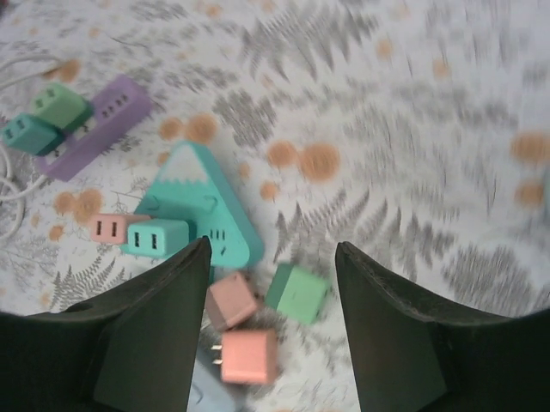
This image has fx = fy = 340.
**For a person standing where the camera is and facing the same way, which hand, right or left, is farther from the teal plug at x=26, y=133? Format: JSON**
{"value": "right"}

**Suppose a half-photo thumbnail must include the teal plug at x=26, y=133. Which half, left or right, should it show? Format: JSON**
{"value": "left"}

